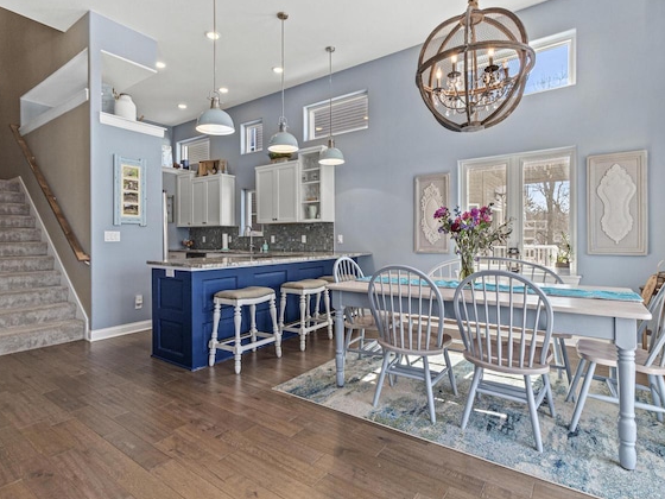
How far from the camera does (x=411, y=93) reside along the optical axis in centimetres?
510

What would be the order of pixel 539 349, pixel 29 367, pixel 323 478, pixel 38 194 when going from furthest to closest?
pixel 38 194, pixel 29 367, pixel 539 349, pixel 323 478

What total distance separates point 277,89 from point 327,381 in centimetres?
516

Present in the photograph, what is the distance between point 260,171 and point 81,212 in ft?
9.29

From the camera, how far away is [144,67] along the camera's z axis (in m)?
4.60

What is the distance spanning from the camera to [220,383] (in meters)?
2.98

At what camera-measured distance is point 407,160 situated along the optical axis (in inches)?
203

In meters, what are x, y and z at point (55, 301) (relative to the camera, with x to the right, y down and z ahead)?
(-3.32, 0.62, 4.33)

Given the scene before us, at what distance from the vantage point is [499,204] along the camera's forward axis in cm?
455

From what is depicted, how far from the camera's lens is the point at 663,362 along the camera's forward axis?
2094 mm

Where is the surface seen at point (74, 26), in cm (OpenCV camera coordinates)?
(-311, -267, 435)

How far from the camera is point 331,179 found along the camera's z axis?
5817 mm

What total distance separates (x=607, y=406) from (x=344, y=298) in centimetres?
192

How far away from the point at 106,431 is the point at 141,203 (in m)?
3.12

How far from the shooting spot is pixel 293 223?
639 centimetres

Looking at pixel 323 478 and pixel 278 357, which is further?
pixel 278 357

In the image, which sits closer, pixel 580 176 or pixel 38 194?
pixel 580 176

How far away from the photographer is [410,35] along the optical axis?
478cm

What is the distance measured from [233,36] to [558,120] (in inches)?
156

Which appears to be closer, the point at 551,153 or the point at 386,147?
the point at 551,153

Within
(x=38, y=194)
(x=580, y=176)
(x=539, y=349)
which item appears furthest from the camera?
(x=38, y=194)

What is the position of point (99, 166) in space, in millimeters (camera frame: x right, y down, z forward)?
(-2651, -935, 4123)

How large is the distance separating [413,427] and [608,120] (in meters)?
3.65
